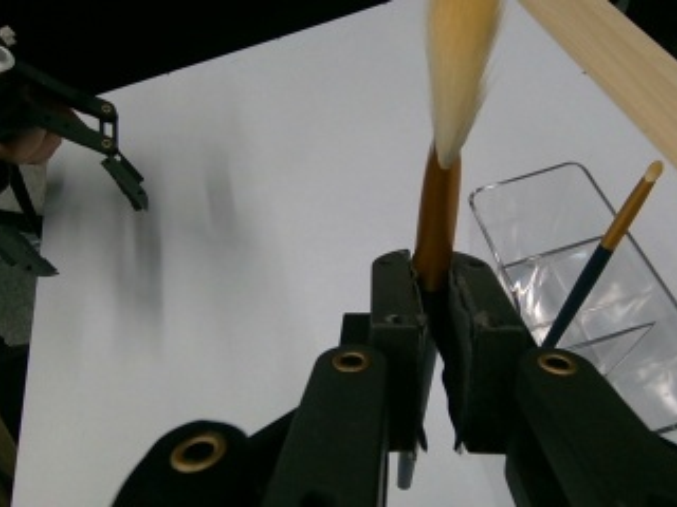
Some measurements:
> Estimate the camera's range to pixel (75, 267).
15.7 inches.
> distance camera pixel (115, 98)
Pixel (115, 98) sits about 19.9 inches away.
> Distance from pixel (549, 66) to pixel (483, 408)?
About 16.6 inches.
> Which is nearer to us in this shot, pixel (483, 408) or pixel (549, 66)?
That would be pixel (483, 408).
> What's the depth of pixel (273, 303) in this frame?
The camera is 13.4 inches from pixel (273, 303).
